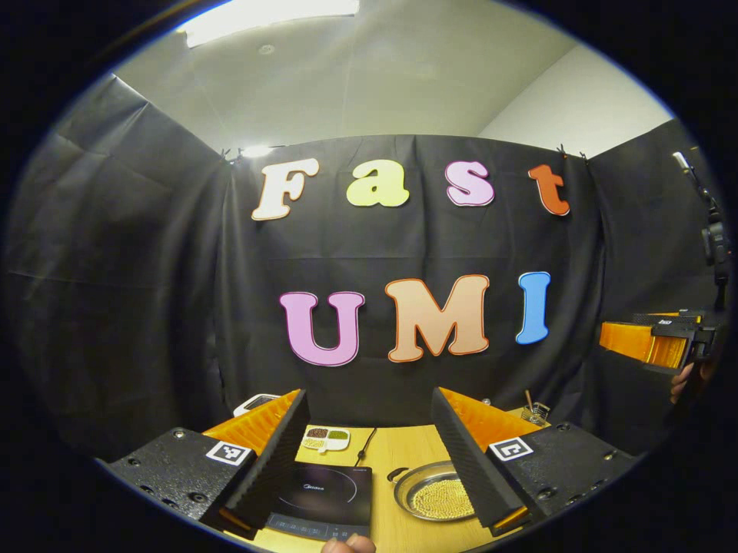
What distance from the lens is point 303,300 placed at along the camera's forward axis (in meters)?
0.806

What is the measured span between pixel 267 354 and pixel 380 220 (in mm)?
675

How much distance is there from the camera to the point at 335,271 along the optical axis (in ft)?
2.669

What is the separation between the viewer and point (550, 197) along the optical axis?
0.785 meters

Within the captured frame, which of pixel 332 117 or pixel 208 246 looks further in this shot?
pixel 332 117

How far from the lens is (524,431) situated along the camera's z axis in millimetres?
76

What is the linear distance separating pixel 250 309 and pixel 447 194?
2.855 ft

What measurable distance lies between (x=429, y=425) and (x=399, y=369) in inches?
11.75

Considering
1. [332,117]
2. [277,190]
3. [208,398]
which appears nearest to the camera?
[208,398]

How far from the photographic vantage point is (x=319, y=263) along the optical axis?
2.711 ft

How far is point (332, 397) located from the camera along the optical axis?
2.468ft

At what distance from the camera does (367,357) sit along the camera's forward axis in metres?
0.760

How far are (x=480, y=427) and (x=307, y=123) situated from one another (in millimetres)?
2740

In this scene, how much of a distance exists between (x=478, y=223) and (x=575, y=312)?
1.890 ft

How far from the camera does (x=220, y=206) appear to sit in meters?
0.886

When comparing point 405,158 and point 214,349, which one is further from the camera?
point 405,158

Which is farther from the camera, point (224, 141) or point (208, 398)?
point (224, 141)

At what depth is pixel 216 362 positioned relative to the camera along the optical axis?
2.501 feet

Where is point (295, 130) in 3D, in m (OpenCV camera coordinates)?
(-0.766, -1.749, 2.086)

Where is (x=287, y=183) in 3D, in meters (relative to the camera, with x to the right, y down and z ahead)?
(-0.334, -0.441, 0.914)

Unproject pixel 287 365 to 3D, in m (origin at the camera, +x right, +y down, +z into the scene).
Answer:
(-0.290, 0.359, 0.784)

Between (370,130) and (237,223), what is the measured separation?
6.682 feet

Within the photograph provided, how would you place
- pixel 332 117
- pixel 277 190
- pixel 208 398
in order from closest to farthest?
pixel 208 398 → pixel 277 190 → pixel 332 117
